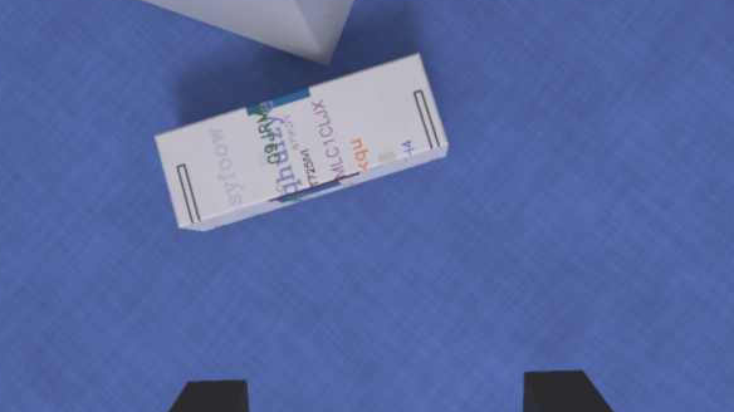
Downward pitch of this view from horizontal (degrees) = 84 degrees
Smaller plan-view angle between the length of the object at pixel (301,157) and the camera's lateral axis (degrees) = 17 degrees
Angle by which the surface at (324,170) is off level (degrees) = 0 degrees
